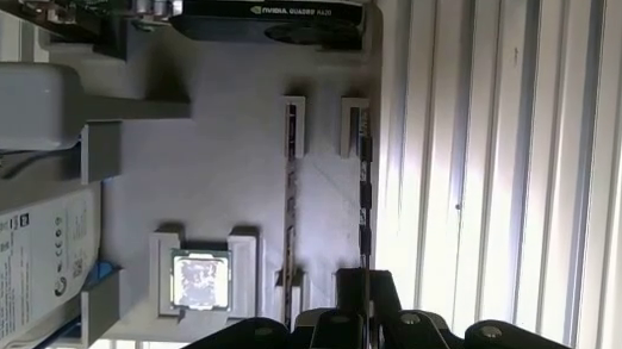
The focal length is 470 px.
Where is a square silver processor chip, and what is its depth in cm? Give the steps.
Position in the image: (200, 270)
Edge pixels: (201, 251), (201, 310)
Apparent span = 310 - 251 = 59 px
Real span ≈ 3.6 cm
Distance = focal length * real span / apparent span = 470 * 3.6 / 59 = 28.7 cm
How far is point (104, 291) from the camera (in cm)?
27.8
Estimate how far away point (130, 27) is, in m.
0.286
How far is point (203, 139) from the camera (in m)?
0.289
